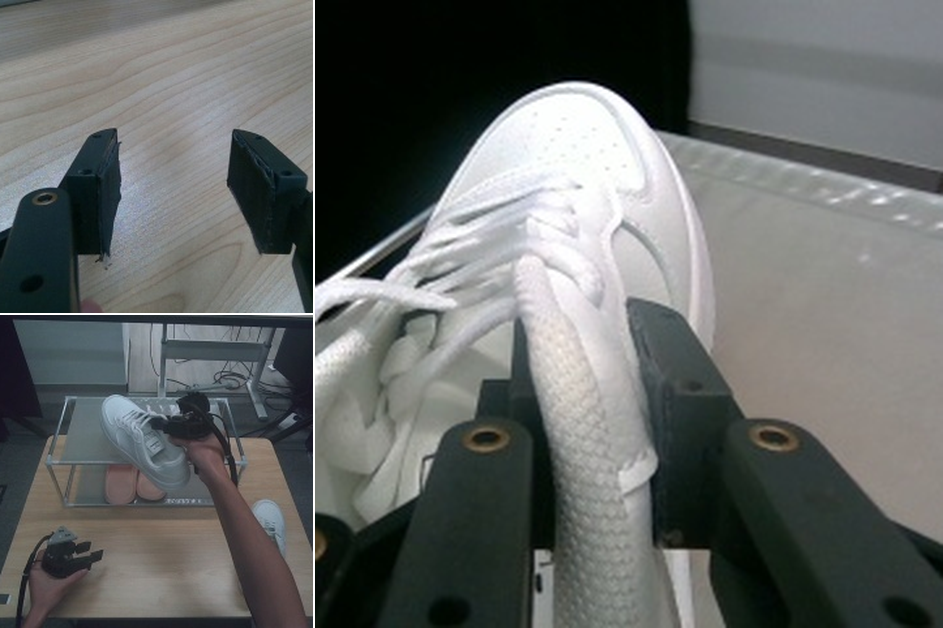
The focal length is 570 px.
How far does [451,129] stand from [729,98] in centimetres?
94.1

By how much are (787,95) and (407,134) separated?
1.11 m

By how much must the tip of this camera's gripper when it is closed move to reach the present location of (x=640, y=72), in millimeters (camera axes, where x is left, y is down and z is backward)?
(-35, -661, -1439)

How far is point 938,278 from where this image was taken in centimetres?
29.9

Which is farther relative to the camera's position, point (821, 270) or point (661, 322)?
point (821, 270)

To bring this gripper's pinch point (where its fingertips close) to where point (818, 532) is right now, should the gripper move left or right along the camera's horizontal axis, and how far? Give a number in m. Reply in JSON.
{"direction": "right", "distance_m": 0.026}

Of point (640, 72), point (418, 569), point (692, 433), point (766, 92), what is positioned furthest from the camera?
point (766, 92)

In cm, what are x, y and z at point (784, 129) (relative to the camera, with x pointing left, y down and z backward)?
(-46.0, -55.8, -179.5)

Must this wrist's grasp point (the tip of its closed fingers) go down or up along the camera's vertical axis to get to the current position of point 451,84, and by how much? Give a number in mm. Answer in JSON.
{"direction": "up", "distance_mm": 504}

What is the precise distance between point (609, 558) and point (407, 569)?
0.096ft

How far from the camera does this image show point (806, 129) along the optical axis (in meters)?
1.76

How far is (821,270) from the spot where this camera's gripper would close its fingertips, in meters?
0.24

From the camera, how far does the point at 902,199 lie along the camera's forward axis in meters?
0.32

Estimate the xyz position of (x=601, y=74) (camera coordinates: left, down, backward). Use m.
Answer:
(0.074, -0.614, -1.457)

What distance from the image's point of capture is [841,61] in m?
1.58

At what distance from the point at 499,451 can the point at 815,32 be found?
5.719 feet

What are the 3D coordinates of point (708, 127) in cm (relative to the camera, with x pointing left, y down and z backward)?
(-25.4, -61.6, -192.3)

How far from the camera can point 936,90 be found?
152.4 centimetres

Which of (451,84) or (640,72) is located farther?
(640,72)

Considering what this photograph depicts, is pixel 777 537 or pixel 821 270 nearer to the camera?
pixel 777 537

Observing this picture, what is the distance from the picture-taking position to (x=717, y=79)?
179.5 centimetres

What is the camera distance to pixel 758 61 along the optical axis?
1.69m

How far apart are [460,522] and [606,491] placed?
2.3 centimetres

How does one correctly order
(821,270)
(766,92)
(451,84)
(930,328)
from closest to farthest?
(930,328), (821,270), (451,84), (766,92)

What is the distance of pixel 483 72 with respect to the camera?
1234 mm

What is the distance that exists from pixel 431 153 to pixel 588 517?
1293 mm

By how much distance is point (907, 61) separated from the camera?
150.7 centimetres
